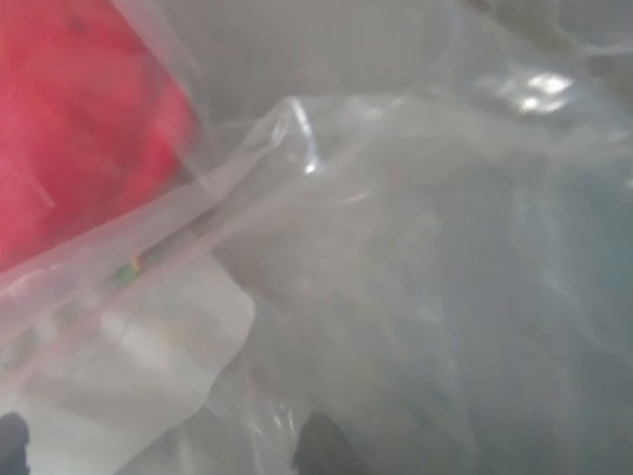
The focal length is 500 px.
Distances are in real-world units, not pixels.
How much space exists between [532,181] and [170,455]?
103mm

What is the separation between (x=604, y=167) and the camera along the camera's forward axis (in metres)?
0.126

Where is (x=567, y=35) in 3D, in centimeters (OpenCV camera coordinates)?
(5.6, -4.5, 13.6)

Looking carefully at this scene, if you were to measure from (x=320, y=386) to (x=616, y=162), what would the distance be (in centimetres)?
7.6

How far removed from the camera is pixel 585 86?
13.2 centimetres

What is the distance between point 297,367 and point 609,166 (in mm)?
77

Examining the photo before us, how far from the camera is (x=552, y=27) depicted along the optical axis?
138 mm

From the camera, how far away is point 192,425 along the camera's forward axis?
0.427 feet

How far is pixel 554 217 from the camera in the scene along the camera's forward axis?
4.96 inches

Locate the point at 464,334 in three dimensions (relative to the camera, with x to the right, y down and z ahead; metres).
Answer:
(0.028, 0.018, 0.123)

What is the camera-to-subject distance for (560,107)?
5.21 inches

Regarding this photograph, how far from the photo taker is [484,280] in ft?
0.411

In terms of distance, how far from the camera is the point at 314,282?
13.4cm

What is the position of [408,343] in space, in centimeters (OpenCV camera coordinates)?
(1.8, 2.1, 12.5)

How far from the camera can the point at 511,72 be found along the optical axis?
0.451 feet
